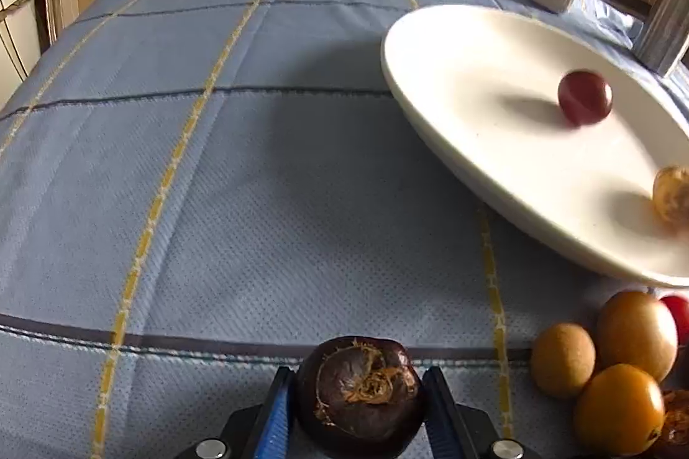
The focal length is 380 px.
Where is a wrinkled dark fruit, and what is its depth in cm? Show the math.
Location: (358, 408)
Endpoints: (296, 401), (420, 401)
Apparent size = 420 - 296 = 124 px
True size: about 3.5 cm
Depth = focal length * true size / apparent size = 380 * 3.5 / 124 = 10.7 cm
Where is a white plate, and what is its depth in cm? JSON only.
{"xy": [472, 74], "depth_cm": 22.3}
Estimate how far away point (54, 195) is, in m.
0.158
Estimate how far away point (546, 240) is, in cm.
14.5
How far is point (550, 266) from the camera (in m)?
0.168
